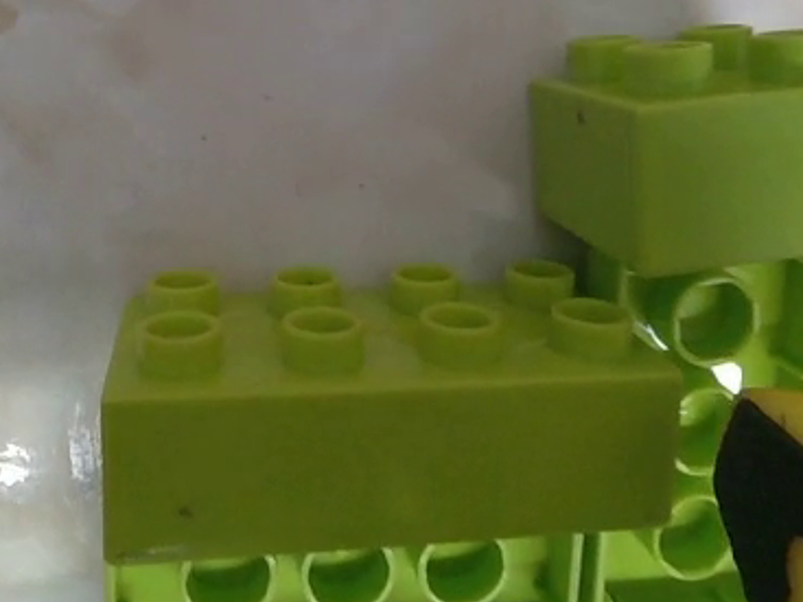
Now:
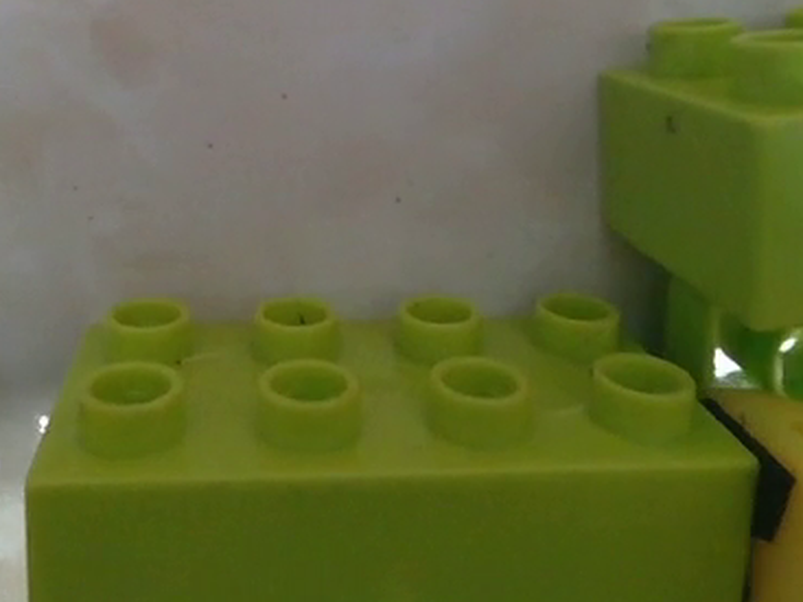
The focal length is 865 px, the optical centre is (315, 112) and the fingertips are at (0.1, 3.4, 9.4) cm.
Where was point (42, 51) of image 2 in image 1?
[66, 57]
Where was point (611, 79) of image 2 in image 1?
[537, 86]
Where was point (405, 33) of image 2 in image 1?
[370, 47]
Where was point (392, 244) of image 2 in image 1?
[360, 224]
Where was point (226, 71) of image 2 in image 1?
[220, 75]
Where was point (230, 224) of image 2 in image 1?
[222, 206]
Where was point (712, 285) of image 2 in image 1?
[616, 249]
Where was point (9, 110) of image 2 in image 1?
[37, 107]
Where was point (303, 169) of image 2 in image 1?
[284, 160]
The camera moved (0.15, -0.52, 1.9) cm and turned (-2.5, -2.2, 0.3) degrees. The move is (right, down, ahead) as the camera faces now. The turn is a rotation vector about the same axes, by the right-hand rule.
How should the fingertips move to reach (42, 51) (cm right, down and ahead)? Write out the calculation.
In image 1: (66, 57)
Lens distortion: small
With the camera's turn undone = (66, 57) rotated by (2.5, 2.2, -0.3) degrees = (100, 21)
Shift in x = 100 − 42 = 58 px
Pixels from centre = 100 − 315 = -215 px
Depth = (focal length × move right − pixels from centre × move ahead) ÷ shift = (865 × 0.15 − (-215) × 1.9) ÷ 58 = (129.75 − (-408.5)) ÷ 58 = 538.25 ÷ 58 = 9.3 cm
Right of the camera = (x − centre x) × depth ÷ focal length = (42 − 315) × 9.3 ÷ 865 = -2.9 cm
Down from the camera = (y − centre y) × depth ÷ focal length = (51 − 112) × 9.3 ÷ 865 = -0.7 cm
Offset = (right, down, depth) − fingertips = (-2.9, -0.7, 9.3) − (0.1, 3.4, 9.4) = (-3.0, -4.1, -0.1) cm
Between the fingers? no
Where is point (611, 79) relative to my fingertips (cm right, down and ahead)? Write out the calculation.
In image 1: (537, 86)
Lens distortion: small
With the camera's turn undone = (537, 86) rotated by (2.5, 2.2, -0.3) degrees = (573, 46)
Shift in x = 573 − 611 = -38 px
Pixels from centre = 573 − 315 = 258 px
Depth = (focal length × move right − pixels from centre × move ahead) ÷ shift = (865 × 0.15 − 258 × 1.9) ÷ (-38) = (129.75 − 490.2) ÷ (-38) = -360.45 ÷ (-38) = 9.5 cm
Right of the camera = (x − centre x) × depth ÷ focal length = (611 − 315) × 9.5 ÷ 865 = 3.3 cm
Down from the camera = (y − centre y) × depth ÷ focal length = (79 − 112) × 9.5 ÷ 865 = -0.4 cm
Offset = (right, down, depth) − fingertips = (3.3, -0.4, 9.5) − (0.1, 3.4, 9.4) = (3.2, -3.8, 0.1) cm
Between the fingers? no
